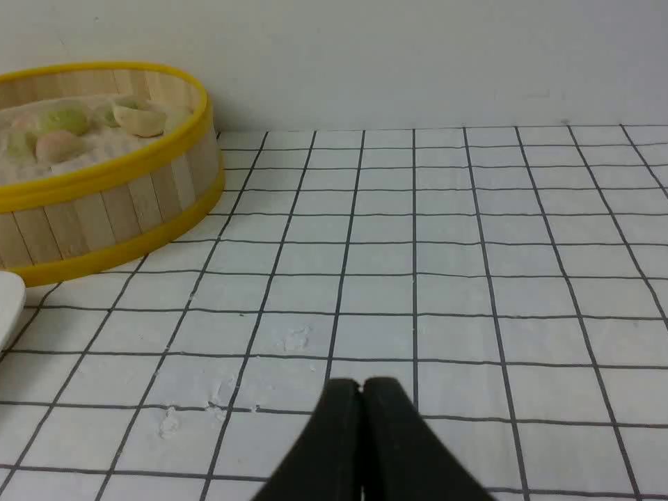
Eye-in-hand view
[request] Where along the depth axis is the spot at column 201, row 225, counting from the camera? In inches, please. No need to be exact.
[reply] 19
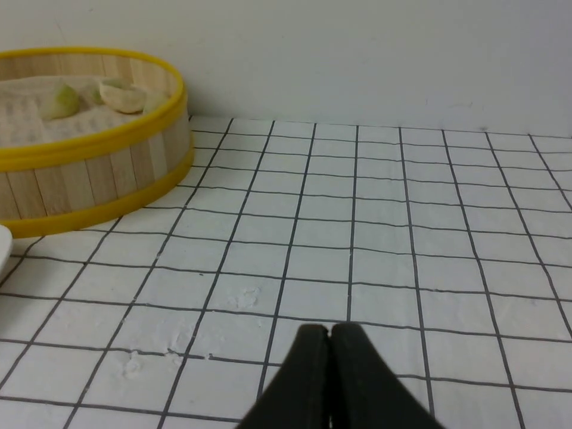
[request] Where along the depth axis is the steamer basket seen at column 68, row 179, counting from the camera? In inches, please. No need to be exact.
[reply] 16
